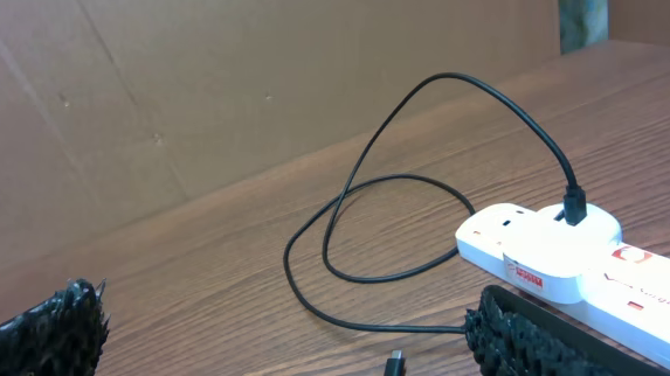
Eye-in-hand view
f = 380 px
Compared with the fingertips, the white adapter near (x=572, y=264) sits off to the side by 171 millimeters right.
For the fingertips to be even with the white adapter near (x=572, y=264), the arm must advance 116 millimeters.
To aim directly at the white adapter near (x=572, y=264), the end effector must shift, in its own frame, down.
